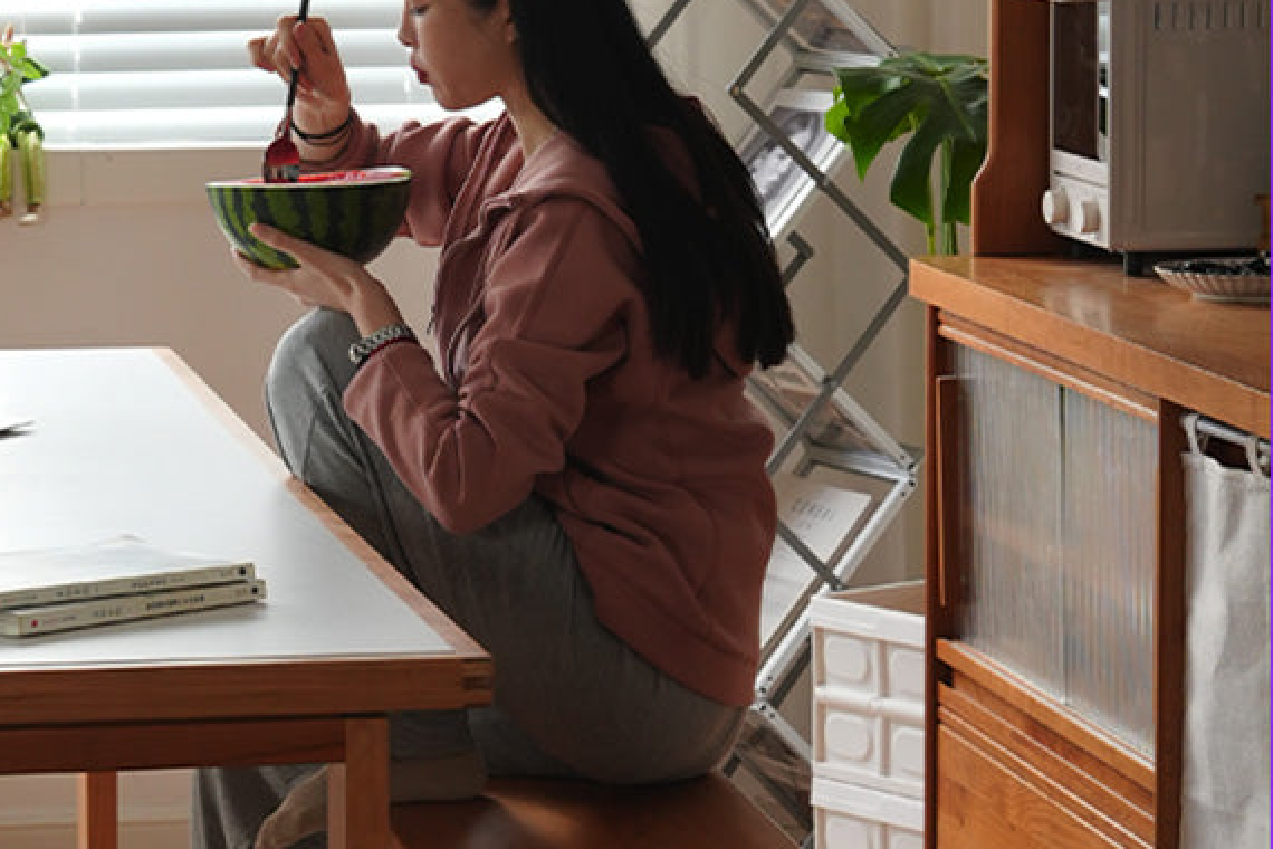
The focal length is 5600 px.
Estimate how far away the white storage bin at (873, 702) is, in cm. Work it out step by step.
Edge pixels: (876, 586), (875, 788)
Real span ~ 25.0 cm
Span in the image = sqrt((876 - 875)**2 + (788 - 586)**2) = 202 px
Distance from the camera = focal length * real span / span in the image = 5600 * 25.0 / 202 = 693.1 cm
